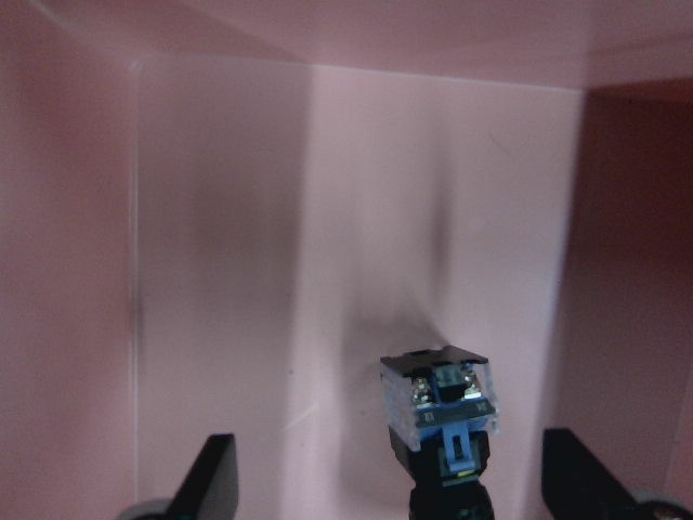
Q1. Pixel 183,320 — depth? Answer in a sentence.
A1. The distance from the camera to pixel 183,320 is 18.6 centimeters.

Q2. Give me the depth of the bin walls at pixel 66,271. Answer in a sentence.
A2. From the lens, the bin walls at pixel 66,271 is about 14.6 centimeters away.

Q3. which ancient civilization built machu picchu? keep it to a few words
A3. the inca

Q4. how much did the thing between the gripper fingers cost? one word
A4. unknown

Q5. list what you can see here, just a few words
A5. pinkish bin, electrical-looking part, two dark gripper fingers

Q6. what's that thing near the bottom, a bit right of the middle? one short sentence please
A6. it's a small black and blue electrical-looking part with a clear plastic cover and metal screws.

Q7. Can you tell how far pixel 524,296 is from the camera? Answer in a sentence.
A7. From where the picture was taken, pixel 524,296 is about 19.4 centimeters away.

